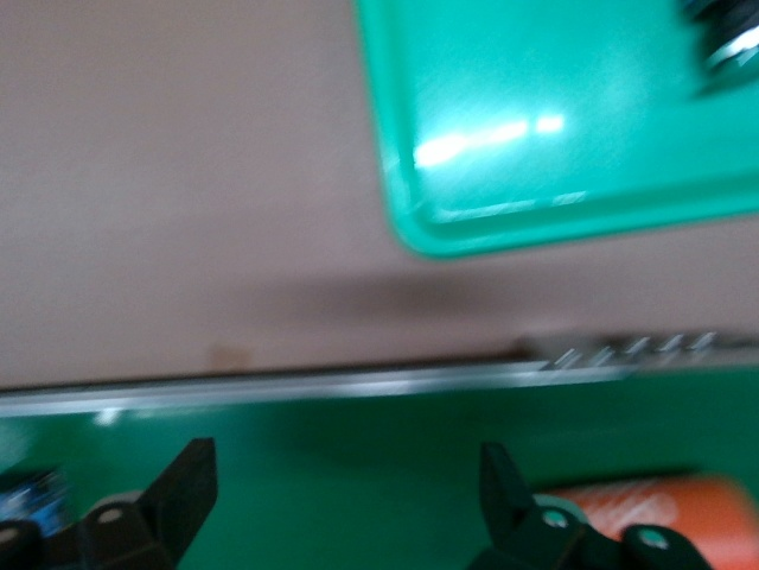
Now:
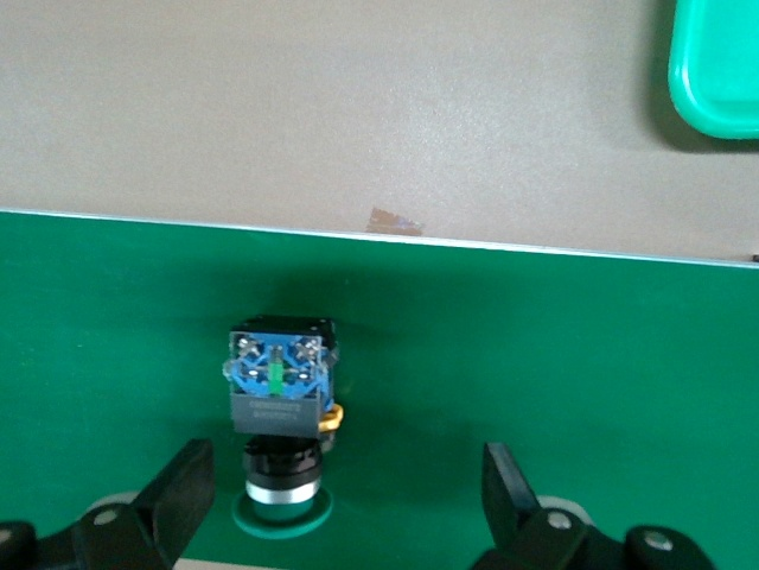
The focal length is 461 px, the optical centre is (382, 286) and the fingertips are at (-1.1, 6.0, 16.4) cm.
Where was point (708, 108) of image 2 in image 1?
[429, 232]
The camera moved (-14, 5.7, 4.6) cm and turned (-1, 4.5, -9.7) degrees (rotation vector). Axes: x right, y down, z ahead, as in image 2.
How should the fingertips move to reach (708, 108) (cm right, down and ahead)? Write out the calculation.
In image 1: (429, 232)
Lens distortion: small
Corrected for the turn = (429, 232) rotated by (1, -4.5, 9.7) degrees = (402, 230)
Disparity in x = 402 − 708 = -306 px
Pixels from centre = 402 − 382 = 20 px
Depth = (focal length × move right − pixels from centre × move ahead) / disparity = (461 × (-14) − 20 × 4.6) / (-306) = (-6454 − 92) / (-306) = -6546 / (-306) = 21.4 cm
Right of the camera ≈ 15.4 cm
Down from the camera ≈ -8.4 cm
From the fingertips = (right, down, depth) − fingertips = (15.4, -8.4, 21.4) − (-1.1, 6.0, 16.4) = (16.5, -14.4, 5.0) cm
Is that point where the fingertips would close? no
